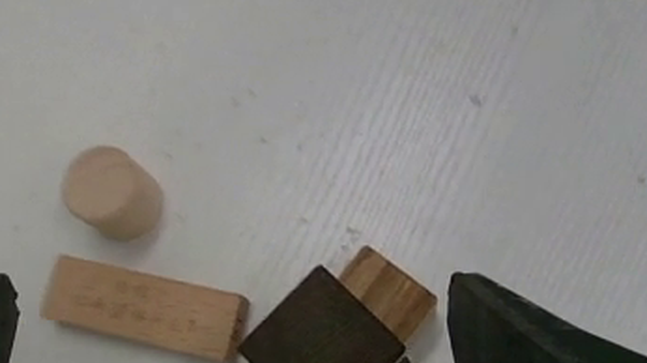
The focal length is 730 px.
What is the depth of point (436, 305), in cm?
23.2
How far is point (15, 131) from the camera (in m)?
0.315
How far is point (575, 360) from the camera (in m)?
0.096
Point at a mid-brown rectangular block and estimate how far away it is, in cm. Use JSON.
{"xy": [101, 298], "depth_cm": 27.0}
